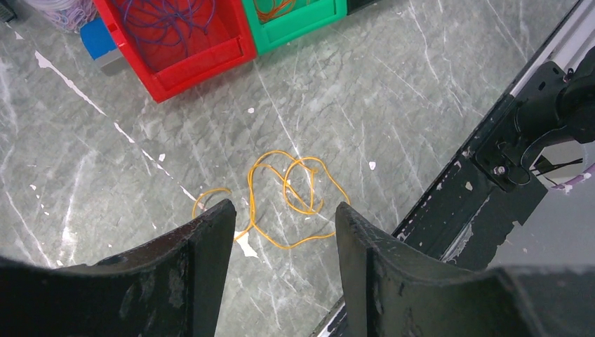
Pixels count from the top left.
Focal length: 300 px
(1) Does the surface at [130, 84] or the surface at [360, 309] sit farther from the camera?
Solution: the surface at [130, 84]
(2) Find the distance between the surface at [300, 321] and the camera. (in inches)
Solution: 13.2in
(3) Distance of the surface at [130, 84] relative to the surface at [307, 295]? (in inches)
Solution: 12.2in
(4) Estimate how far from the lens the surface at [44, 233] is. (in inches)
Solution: 12.0in
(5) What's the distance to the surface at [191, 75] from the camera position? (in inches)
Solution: 12.3in
